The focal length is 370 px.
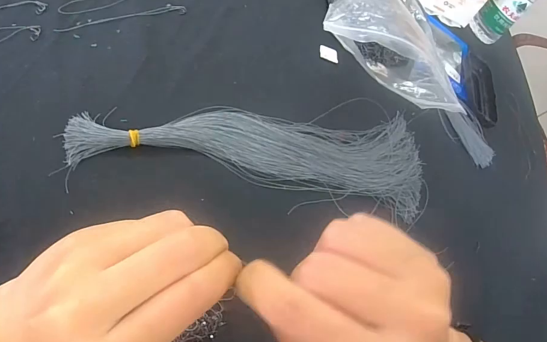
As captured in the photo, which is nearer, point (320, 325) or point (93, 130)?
point (320, 325)

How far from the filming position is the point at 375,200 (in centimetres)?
33.3

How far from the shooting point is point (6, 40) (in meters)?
0.258

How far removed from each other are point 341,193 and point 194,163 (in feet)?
0.431

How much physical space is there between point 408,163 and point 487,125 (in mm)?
163

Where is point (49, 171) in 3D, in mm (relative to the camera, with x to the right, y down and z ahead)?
(-166, 1, 240)

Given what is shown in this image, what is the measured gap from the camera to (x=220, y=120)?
0.305m

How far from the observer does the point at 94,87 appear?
278 millimetres

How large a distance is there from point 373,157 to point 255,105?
12.3 centimetres

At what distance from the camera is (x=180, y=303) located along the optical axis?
11.3 cm

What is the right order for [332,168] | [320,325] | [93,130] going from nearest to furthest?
[320,325]
[93,130]
[332,168]

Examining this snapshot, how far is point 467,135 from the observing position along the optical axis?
0.409m

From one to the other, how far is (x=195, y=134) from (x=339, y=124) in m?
0.141

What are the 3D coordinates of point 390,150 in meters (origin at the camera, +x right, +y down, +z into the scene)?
(0.119, -0.020, 0.358)

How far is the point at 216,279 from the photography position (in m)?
0.127

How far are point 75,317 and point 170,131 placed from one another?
0.651 ft

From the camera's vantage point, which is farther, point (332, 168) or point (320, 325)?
point (332, 168)

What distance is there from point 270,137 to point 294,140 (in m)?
0.023

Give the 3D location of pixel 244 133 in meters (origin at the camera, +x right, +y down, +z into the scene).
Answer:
(-0.024, -0.031, 0.307)

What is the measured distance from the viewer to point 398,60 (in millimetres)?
413

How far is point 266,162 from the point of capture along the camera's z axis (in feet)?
1.005

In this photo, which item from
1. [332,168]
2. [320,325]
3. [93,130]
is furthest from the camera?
[332,168]
